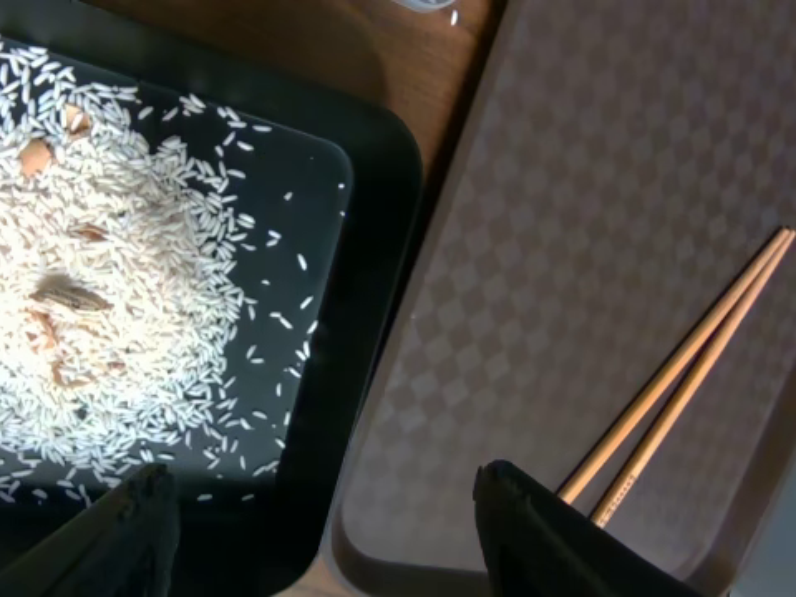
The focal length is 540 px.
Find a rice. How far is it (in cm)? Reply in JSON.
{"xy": [145, 282], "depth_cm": 20.1}
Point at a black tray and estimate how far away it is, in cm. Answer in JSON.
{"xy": [360, 184], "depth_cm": 21.8}
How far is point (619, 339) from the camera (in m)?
0.285
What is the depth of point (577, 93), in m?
0.245
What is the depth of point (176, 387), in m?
0.215
